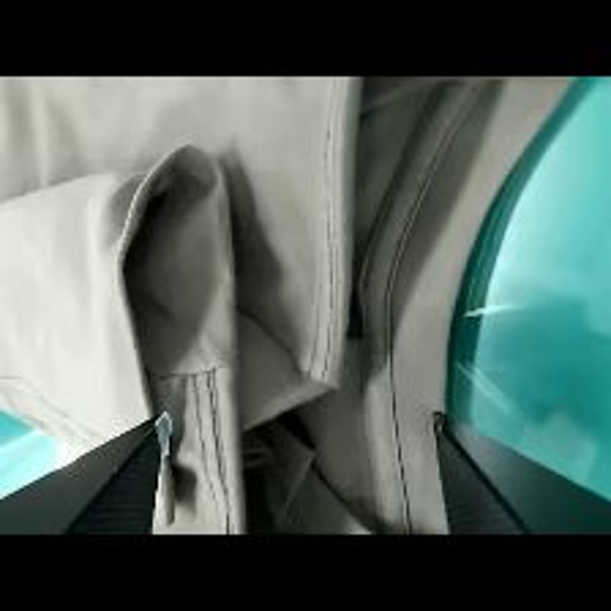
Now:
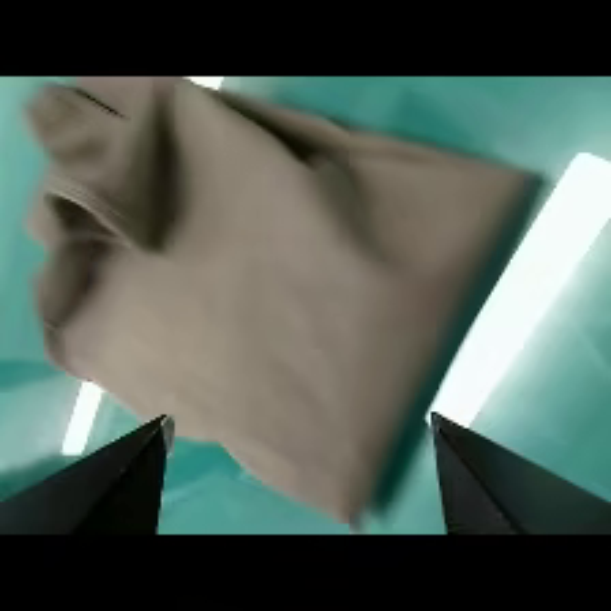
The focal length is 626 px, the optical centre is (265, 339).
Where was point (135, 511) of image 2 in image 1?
on the gripper
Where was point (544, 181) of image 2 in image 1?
out of view
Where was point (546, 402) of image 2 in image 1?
out of view
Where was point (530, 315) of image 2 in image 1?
out of view
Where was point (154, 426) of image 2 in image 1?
on the gripper
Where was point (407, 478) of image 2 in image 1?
out of view
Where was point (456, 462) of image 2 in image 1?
on the gripper
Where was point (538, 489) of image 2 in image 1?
on the gripper
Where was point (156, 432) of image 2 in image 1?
on the gripper
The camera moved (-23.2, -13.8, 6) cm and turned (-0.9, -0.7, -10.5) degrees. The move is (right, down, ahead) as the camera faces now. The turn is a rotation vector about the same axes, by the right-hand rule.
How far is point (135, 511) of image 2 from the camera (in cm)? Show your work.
Match in image 1: it moves with the camera, so can't triangulate
Depth ~ 13.9 cm
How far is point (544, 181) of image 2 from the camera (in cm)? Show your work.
Match in image 1: out of view, so can't triangulate
Depth ~ 24.2 cm
